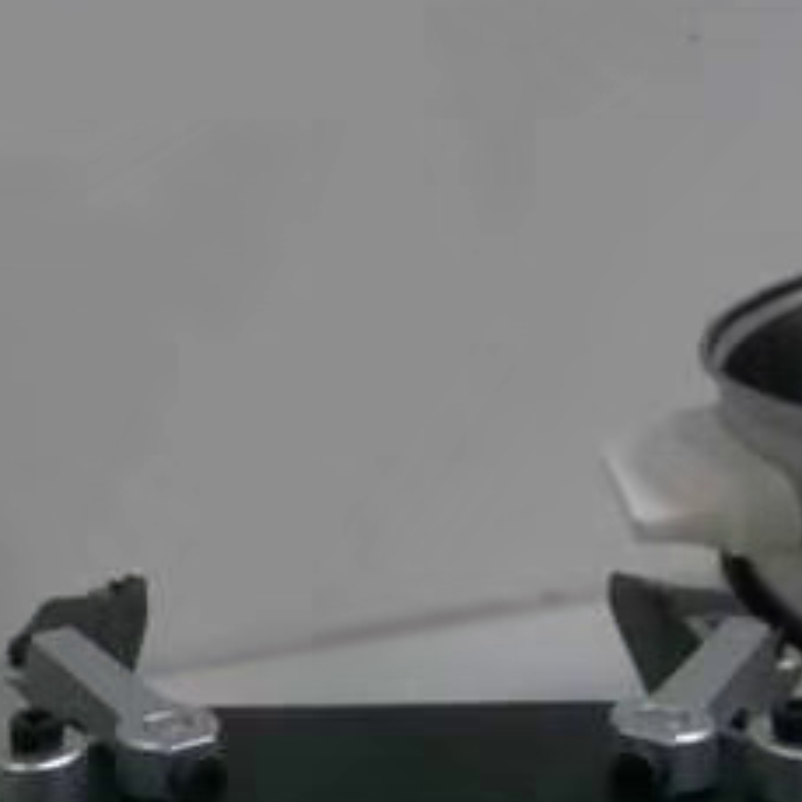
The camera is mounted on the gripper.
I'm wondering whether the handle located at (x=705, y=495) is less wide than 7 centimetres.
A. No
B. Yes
B

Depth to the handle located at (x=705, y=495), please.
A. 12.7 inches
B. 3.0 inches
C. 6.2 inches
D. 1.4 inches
A

